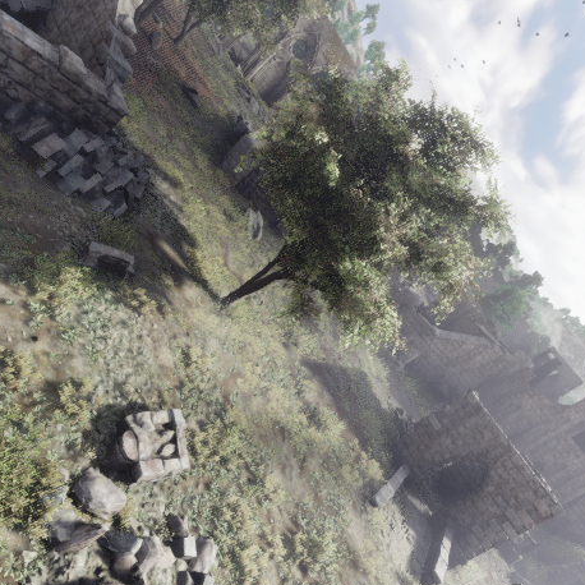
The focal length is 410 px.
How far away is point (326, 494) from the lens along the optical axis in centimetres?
1290

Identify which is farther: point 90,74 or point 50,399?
point 90,74

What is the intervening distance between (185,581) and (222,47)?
4249 cm

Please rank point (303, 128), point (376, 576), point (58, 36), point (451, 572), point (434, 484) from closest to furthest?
point (303, 128) → point (376, 576) → point (58, 36) → point (451, 572) → point (434, 484)

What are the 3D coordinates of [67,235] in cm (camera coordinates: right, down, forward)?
(-583, -143, 1075)

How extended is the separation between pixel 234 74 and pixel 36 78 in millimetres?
30209

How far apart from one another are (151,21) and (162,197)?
1689cm

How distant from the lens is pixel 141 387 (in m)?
9.58

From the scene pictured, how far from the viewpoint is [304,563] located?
1047cm

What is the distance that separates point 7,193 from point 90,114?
12.9 ft

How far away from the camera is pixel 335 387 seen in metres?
18.0

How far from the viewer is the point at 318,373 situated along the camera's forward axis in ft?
58.8

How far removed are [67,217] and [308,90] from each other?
7.78 metres

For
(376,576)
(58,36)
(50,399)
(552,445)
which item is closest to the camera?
(50,399)

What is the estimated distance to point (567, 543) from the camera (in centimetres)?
2868

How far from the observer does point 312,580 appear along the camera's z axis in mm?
10432

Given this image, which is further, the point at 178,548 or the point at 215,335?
the point at 215,335

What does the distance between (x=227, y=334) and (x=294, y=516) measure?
611 centimetres

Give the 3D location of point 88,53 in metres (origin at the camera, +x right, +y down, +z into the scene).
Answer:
(-6.34, -7.42, 13.29)

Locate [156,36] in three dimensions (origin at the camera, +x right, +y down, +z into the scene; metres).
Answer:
(-7.66, -14.38, 24.09)

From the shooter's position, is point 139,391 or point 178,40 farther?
point 178,40

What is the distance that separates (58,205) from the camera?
11.2 m

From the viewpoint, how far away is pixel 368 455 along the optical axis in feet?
52.8
